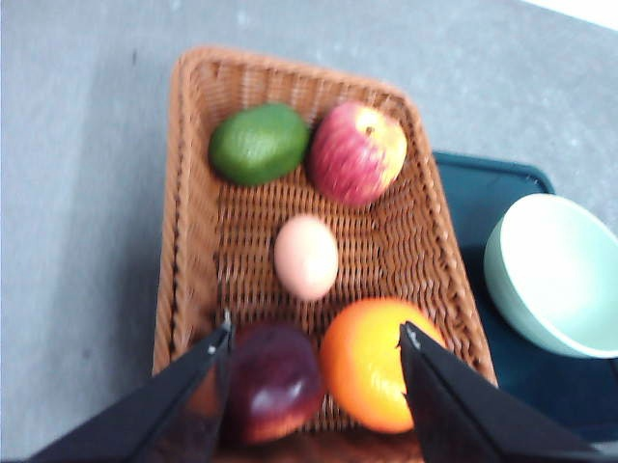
Question: How far does pixel (80, 75) lie from the point of view of this shot?
A) 0.951 metres
B) 0.349 metres
C) 0.212 metres
D) 0.576 metres
Answer: B

Question: Which is the far one, the dark red fruit at (275, 383) or the egg at (306, 258)?
A) the dark red fruit
B) the egg
Answer: B

Question: Looking at this photo, what's the depth of the apple at (355, 151)?
A) 0.061 metres
B) 0.105 metres
C) 0.179 metres
D) 0.307 metres
Answer: D

Question: Quick one: depth of pixel (327, 276)?
A) 0.290 metres
B) 0.553 metres
Answer: A

Question: Could you check if the green fruit at (260, 144) is closer to the camera than 0.6 metres?
A) Yes
B) No
Answer: A

Question: Find out if pixel (487, 420) is farther than 0.032 metres from the camera
A) No
B) Yes
Answer: B

Question: Camera-to-pixel (200, 243) range?
A) 0.589 metres
B) 0.403 metres
C) 0.861 metres
D) 0.275 metres
Answer: D

